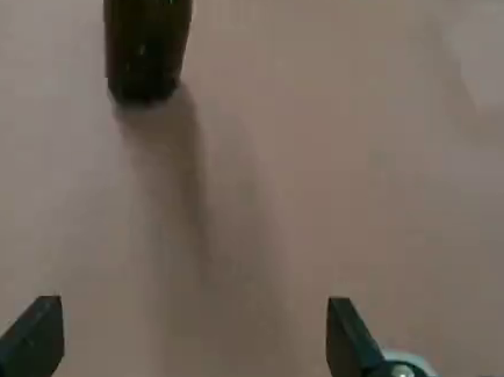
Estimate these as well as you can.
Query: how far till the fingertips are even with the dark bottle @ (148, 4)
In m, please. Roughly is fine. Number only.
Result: 0.26
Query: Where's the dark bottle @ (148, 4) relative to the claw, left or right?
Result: left
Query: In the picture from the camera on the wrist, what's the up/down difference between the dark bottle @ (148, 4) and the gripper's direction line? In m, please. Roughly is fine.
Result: up: 0.15
